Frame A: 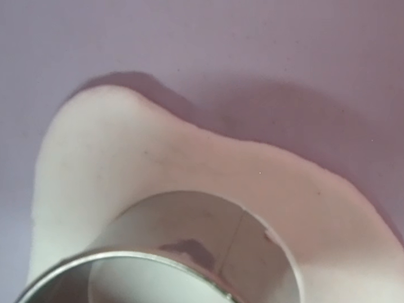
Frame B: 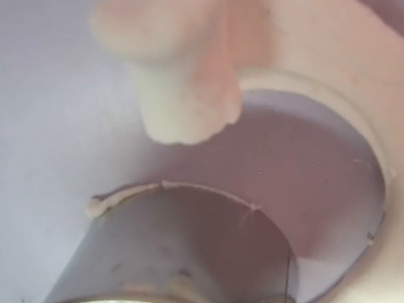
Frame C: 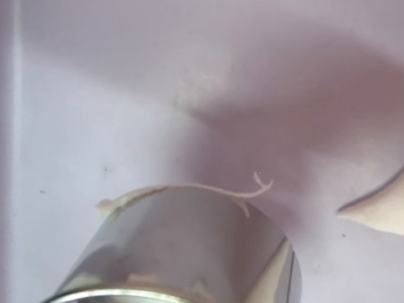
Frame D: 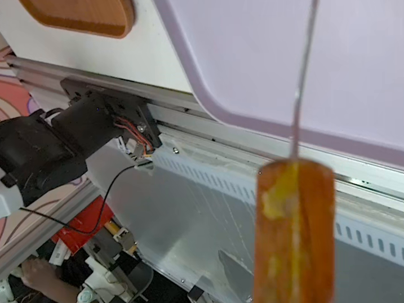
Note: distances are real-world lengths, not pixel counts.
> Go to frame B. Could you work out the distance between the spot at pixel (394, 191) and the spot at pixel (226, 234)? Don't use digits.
Four centimetres
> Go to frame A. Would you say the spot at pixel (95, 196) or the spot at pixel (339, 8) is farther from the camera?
The spot at pixel (95, 196)
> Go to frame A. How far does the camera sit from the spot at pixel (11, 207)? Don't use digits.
Fourteen centimetres
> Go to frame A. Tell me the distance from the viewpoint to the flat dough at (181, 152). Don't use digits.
Twelve centimetres
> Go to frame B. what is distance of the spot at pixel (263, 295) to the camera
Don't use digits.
Nine centimetres
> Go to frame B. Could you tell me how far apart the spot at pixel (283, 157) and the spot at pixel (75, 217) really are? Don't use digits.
Seven centimetres
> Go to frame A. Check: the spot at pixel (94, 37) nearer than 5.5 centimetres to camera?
No
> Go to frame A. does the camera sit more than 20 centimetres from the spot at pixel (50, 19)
No
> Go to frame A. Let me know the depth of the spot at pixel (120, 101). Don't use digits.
Twelve centimetres
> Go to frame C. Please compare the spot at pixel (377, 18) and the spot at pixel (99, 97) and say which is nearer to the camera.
The spot at pixel (377, 18)
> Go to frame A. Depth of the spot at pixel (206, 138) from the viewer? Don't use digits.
Twelve centimetres
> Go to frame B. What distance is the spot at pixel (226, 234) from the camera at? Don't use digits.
Ten centimetres
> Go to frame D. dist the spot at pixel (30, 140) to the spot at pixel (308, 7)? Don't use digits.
Thirty-seven centimetres
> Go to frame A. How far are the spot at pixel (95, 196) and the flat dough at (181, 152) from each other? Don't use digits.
Three centimetres
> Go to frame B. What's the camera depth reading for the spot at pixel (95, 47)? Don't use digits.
Nine centimetres
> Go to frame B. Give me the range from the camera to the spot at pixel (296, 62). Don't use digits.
Eight centimetres
